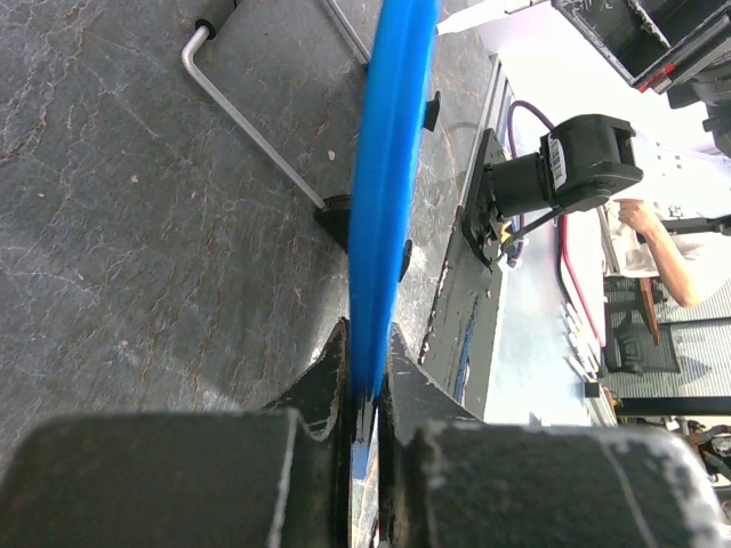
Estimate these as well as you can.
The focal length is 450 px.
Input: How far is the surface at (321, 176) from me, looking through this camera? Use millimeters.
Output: 274mm
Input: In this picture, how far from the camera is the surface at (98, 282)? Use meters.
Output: 0.157m
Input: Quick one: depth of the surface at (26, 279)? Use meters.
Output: 0.140m
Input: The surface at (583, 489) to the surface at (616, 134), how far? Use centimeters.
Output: 48.3cm
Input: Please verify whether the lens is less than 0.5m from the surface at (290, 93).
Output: Yes
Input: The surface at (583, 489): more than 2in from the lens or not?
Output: No
